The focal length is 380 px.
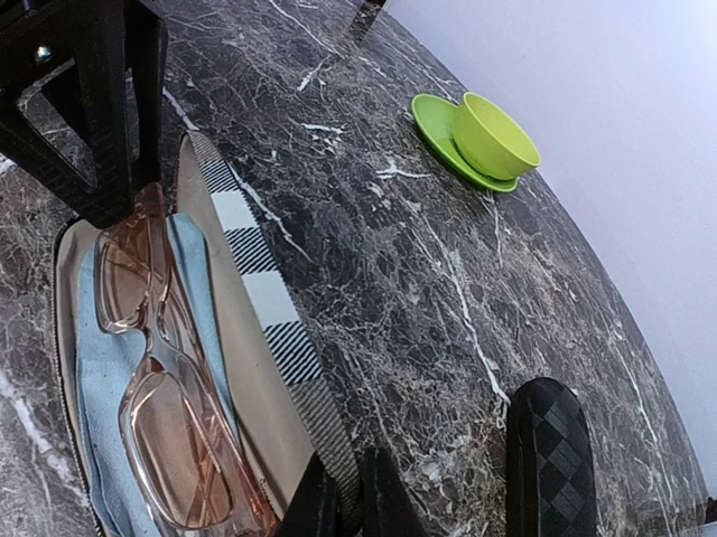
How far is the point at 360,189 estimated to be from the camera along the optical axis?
281 mm

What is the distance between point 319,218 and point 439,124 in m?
0.24

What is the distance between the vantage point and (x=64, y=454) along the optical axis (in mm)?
109

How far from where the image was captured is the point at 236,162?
0.23 metres

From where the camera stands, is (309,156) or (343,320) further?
(309,156)

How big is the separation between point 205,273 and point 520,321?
0.26 meters

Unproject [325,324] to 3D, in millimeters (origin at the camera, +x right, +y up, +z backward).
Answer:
(-12, -30, -204)

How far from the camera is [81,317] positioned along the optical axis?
130 millimetres

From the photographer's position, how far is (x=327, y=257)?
0.23 metres

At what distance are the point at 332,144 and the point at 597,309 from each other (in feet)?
1.18

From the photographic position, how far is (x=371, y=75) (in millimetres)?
415

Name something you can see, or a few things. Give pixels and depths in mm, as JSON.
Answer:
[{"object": "lid", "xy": [275, 308], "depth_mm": 96}, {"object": "reddish-brown sunglasses", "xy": [151, 348], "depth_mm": 127}]

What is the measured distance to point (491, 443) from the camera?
0.21 m

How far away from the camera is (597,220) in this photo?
498 mm

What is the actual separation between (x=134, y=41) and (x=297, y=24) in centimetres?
35.8

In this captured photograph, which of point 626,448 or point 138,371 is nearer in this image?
point 138,371

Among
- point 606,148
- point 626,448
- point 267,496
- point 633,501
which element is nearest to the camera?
point 267,496

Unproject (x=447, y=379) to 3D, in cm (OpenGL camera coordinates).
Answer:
(6.1, -6.8, -22.4)
